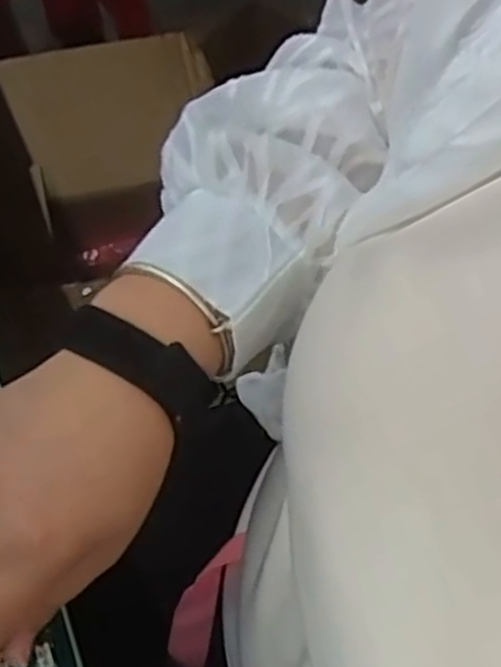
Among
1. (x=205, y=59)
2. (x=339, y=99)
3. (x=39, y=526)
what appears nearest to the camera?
(x=39, y=526)

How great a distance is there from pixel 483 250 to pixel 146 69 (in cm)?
88.2

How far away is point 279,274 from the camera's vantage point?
1.136 feet

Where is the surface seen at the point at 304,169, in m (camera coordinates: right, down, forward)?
(0.022, -0.069, 0.352)

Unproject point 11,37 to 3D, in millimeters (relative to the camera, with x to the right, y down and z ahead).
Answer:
(-464, -557, 1556)

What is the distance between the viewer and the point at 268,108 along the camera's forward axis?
1.223 feet

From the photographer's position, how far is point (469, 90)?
0.243 m

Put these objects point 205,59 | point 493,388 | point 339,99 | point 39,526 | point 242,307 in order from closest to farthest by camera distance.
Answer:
point 493,388 → point 39,526 → point 242,307 → point 339,99 → point 205,59

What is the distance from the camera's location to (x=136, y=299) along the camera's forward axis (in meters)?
0.330

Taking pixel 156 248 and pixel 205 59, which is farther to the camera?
pixel 205 59

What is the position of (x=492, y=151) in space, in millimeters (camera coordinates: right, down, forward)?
(69, -51, 237)

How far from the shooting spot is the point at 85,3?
1581 millimetres

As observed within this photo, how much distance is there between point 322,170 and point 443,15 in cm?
7.9

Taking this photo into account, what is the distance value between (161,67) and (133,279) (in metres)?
0.776

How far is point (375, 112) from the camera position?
373 millimetres

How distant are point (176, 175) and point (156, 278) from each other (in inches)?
2.83

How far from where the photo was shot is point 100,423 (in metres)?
0.288

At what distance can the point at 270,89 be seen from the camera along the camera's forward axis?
0.378 metres

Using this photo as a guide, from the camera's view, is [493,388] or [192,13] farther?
[192,13]

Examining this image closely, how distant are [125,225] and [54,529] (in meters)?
0.789

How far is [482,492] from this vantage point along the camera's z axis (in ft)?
0.729

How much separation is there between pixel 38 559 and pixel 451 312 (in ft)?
0.535
